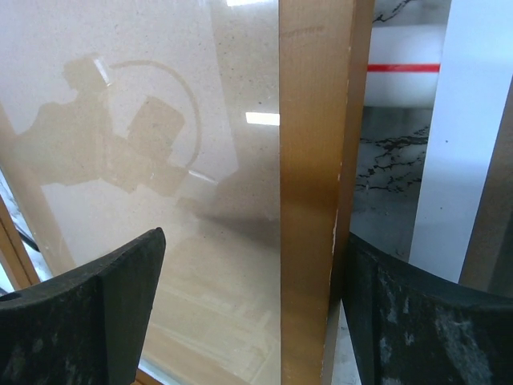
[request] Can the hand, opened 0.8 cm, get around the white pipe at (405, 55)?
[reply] no
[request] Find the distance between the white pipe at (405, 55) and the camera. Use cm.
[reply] Looks like 8.8 cm.
